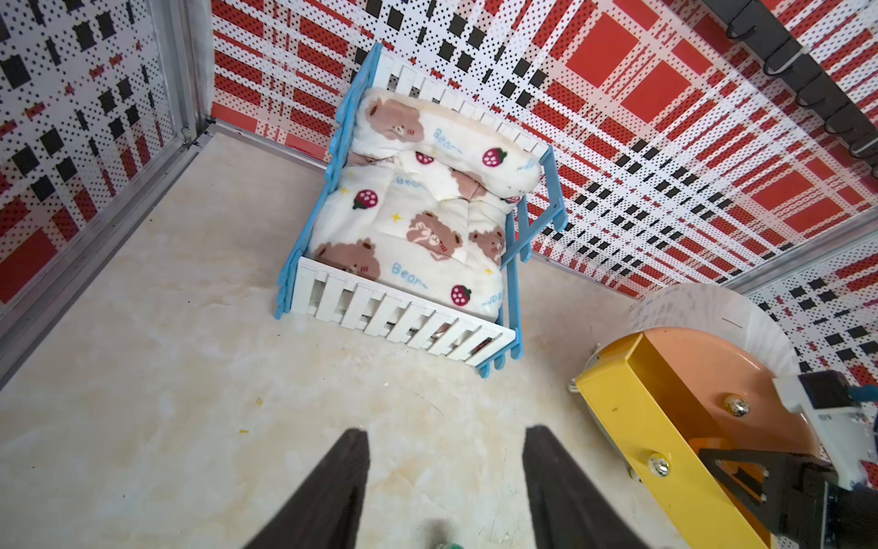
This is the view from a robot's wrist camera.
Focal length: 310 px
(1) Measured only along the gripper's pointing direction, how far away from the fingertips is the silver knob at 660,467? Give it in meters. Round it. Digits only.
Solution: 0.15
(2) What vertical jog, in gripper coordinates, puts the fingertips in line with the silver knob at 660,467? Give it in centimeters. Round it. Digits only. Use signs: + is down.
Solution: +26
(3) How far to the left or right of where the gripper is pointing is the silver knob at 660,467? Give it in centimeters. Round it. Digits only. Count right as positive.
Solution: +25
